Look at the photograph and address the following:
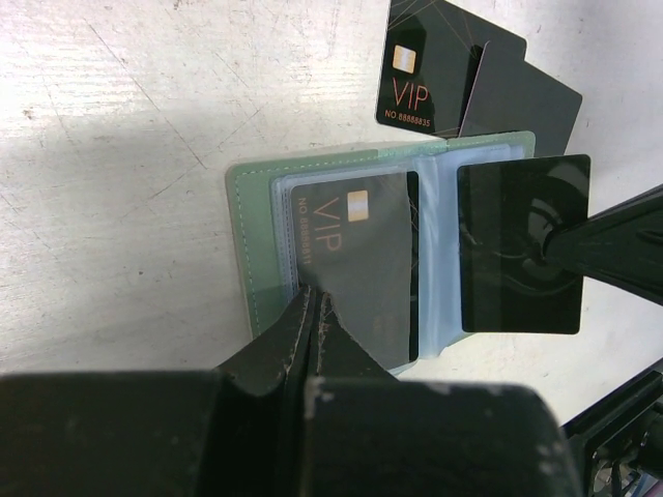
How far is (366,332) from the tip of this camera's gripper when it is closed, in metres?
0.032

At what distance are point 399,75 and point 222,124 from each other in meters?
0.076

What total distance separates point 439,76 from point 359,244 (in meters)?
0.082

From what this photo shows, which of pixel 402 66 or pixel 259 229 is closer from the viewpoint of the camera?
pixel 259 229

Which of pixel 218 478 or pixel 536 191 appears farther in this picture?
pixel 536 191

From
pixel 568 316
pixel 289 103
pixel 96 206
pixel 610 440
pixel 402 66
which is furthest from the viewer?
pixel 610 440

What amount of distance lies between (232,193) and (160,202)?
0.023 meters

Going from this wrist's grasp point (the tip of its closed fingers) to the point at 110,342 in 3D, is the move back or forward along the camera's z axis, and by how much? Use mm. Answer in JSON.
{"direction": "back", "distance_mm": 22}

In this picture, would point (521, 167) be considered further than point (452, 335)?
No

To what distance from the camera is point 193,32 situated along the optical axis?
0.121 metres

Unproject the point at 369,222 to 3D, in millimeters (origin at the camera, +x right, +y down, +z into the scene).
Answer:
(16, -12, 159)

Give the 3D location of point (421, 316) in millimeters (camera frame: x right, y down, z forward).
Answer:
(41, 28, 183)

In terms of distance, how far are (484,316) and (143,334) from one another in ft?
0.492

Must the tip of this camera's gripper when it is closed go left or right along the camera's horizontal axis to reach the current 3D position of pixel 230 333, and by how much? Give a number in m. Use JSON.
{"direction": "left", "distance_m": 0.031}

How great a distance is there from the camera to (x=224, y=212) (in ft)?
0.451

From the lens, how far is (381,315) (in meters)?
0.170

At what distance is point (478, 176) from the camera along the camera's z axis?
181mm

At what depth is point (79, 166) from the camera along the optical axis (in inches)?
4.46

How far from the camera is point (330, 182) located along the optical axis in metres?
0.149

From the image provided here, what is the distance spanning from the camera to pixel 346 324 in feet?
0.534

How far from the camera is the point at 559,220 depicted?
17.7 cm

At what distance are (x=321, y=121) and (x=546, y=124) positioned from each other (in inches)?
5.48

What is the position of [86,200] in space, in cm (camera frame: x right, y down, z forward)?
(-7.0, -1.5, 11.6)

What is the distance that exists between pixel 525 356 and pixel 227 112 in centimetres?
23.2

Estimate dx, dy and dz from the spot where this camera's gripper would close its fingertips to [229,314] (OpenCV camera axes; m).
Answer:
(-0.031, 0.005, -0.003)

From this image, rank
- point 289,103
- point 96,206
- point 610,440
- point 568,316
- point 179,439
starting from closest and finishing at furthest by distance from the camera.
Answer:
point 179,439 < point 96,206 < point 289,103 < point 568,316 < point 610,440

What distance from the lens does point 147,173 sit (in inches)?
4.83
